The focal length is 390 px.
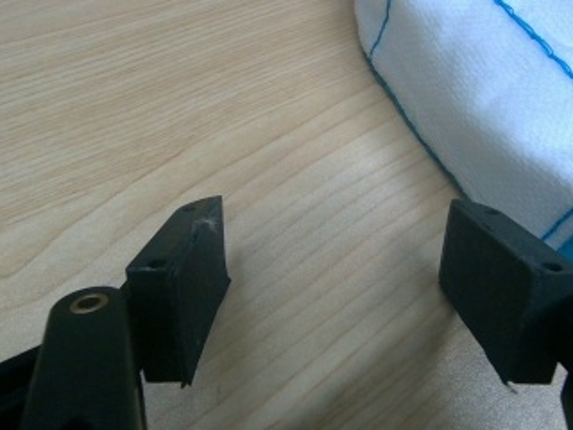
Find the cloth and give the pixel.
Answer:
[538, 99]

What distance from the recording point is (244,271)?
0.105 m

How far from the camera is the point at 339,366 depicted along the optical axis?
0.303ft

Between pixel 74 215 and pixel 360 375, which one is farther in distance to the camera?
pixel 74 215

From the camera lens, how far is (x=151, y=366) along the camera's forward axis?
6.8 cm

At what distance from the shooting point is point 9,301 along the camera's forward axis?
0.335 ft

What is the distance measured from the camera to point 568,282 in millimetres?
62

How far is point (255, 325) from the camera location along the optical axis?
9.8 centimetres

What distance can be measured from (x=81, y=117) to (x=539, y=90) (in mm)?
139

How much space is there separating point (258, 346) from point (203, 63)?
105 mm

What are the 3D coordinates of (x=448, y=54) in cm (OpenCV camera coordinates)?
(4.6, -4.6, 10.8)

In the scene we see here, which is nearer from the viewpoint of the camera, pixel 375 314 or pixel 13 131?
pixel 375 314

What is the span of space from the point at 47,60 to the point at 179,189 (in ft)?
0.271

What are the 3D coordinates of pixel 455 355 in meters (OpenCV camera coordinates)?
(0.041, 0.034, 0.093)

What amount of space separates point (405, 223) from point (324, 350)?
0.043 metres

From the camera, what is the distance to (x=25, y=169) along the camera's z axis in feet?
0.404

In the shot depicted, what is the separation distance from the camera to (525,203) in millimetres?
88

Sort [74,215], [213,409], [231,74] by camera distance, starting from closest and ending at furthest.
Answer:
[213,409], [74,215], [231,74]
